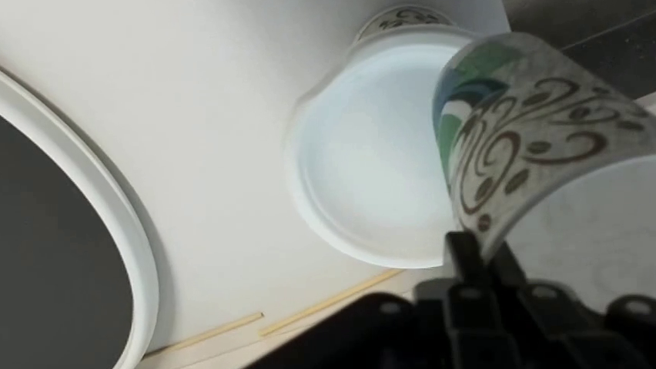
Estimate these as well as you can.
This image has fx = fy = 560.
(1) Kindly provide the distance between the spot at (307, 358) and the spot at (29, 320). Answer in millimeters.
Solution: 518 millimeters
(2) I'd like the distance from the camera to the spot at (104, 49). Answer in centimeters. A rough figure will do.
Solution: 42 centimeters
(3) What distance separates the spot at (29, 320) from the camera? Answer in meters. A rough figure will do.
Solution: 0.53 meters
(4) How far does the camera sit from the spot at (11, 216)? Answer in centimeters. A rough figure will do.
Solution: 47 centimeters
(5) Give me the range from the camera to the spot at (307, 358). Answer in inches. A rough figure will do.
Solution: 4 inches
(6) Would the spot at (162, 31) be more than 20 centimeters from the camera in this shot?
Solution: Yes
